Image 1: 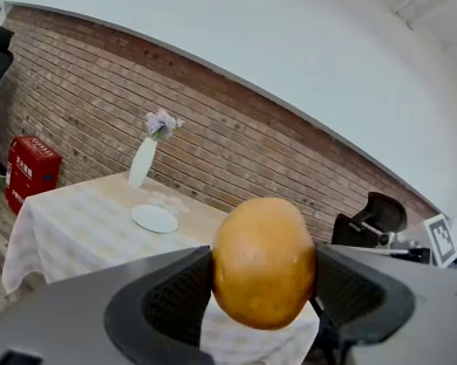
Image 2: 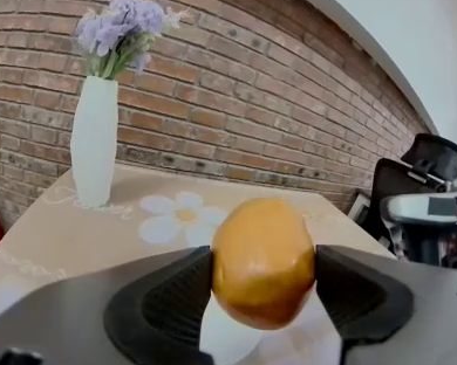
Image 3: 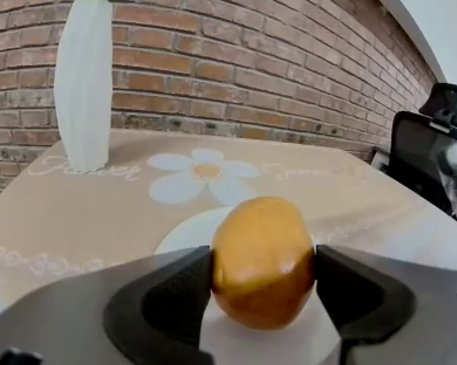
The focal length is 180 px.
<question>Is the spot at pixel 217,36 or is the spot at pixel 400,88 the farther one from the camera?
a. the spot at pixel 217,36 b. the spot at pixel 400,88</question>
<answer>b. the spot at pixel 400,88</answer>
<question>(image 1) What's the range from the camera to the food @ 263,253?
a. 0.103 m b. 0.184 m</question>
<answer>a. 0.103 m</answer>
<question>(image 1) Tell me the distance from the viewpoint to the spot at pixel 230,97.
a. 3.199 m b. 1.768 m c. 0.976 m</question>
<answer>c. 0.976 m</answer>
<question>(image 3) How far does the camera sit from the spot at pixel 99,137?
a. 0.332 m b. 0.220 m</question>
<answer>b. 0.220 m</answer>
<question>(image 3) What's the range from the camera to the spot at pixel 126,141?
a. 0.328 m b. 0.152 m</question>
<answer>a. 0.328 m</answer>
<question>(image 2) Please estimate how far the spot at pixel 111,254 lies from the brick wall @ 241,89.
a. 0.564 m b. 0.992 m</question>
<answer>a. 0.564 m</answer>
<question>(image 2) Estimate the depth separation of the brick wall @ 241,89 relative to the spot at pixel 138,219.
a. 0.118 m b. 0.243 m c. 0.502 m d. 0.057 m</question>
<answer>b. 0.243 m</answer>
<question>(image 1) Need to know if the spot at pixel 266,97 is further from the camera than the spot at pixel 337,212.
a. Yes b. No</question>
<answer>b. No</answer>
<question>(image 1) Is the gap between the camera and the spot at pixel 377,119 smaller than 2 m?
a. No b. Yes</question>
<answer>b. Yes</answer>
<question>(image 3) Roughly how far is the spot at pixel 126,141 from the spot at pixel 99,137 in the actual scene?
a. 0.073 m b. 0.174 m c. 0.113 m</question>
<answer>c. 0.113 m</answer>
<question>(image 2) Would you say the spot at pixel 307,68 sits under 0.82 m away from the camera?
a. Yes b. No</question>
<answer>a. Yes</answer>
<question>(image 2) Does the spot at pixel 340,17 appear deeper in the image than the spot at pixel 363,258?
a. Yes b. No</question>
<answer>a. Yes</answer>
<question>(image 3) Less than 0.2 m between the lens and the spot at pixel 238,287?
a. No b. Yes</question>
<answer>b. Yes</answer>
